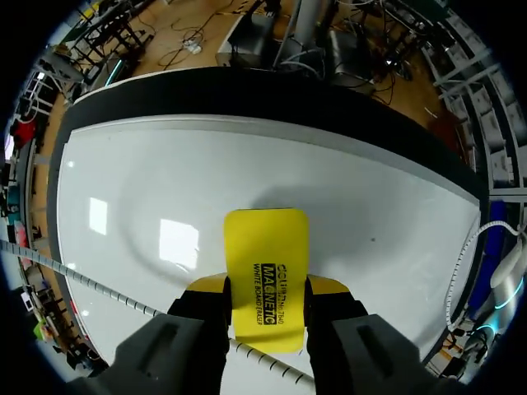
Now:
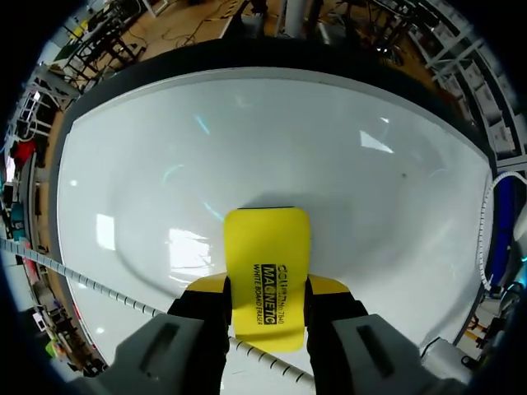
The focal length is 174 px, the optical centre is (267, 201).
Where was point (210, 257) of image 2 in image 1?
hidden
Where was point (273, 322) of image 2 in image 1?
moved
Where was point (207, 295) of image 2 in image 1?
on the gripper
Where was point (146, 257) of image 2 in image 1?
[144, 282]
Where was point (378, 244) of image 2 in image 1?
hidden
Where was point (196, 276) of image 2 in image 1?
hidden
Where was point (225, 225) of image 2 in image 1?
moved
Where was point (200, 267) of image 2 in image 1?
hidden
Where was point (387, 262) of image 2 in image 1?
hidden
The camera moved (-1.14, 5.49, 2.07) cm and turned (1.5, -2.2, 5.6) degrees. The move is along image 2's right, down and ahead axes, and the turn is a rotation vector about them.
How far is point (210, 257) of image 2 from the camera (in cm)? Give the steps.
Match in image 1: hidden, so can't triangulate
Depth ~ 12.2 cm
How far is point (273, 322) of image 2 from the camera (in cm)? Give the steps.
Match in image 1: it moved, so can't triangulate
Depth ~ 8.9 cm
